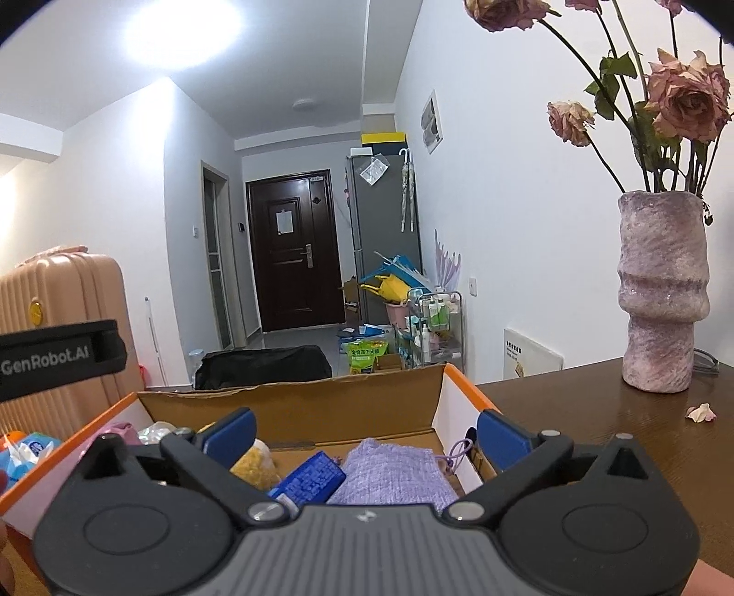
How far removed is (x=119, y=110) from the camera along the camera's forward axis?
6.287ft

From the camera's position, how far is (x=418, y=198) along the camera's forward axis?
8.569 ft

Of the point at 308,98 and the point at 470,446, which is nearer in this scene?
the point at 470,446

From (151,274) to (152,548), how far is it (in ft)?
9.149

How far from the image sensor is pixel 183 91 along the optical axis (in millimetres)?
2230

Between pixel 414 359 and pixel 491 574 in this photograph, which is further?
pixel 414 359

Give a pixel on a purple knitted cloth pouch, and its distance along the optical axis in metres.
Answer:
(390,472), 0.184 metres

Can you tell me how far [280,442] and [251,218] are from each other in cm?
456.3

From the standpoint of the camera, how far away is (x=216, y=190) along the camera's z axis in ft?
11.384

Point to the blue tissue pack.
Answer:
(310, 479)

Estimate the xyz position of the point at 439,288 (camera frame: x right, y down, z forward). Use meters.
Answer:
(0.455, -0.262, 2.118)

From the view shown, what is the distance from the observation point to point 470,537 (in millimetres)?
52

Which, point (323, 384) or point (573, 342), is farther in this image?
point (573, 342)

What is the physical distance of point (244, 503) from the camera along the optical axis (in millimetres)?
62

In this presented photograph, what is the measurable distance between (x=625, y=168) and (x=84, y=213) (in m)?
3.464

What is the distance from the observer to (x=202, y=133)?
279.1 centimetres

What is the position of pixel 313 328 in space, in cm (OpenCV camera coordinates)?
(-73.8, -2.3, 465.1)

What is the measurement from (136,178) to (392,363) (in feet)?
8.090

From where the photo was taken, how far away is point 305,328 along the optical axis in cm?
464.0
